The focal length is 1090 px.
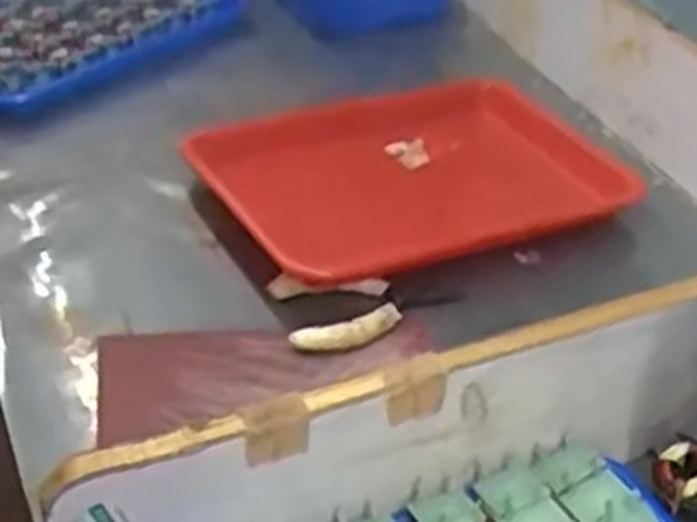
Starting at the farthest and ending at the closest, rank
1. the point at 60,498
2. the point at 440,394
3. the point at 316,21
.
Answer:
the point at 316,21, the point at 440,394, the point at 60,498

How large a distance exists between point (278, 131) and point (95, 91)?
0.209 meters

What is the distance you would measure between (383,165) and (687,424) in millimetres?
404

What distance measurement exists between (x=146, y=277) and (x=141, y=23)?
398 mm

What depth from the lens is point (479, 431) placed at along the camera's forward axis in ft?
2.015

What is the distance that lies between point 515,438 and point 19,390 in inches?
13.24

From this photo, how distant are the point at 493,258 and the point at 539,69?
0.424m

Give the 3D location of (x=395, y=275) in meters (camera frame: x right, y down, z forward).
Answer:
(0.036, 0.011, 0.831)

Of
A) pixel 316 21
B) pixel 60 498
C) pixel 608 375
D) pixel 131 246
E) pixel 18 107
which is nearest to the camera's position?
pixel 60 498

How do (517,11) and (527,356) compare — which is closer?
(527,356)

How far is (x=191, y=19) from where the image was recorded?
1173mm

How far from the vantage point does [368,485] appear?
0.597 m

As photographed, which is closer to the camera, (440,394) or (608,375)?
(440,394)

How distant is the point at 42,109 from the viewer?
40.58 inches

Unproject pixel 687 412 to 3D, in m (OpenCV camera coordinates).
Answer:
(0.221, 0.099, 0.703)

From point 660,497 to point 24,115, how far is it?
671mm

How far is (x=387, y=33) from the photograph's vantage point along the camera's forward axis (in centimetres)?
128.4

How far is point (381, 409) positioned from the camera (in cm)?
57.0

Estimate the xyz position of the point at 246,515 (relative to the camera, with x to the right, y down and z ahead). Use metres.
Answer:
(-0.052, 0.131, 0.569)

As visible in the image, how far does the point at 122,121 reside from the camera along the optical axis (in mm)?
1073

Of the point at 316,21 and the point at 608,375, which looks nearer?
the point at 608,375

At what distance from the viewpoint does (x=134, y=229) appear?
2.886 ft

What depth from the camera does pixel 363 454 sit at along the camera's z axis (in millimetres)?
581
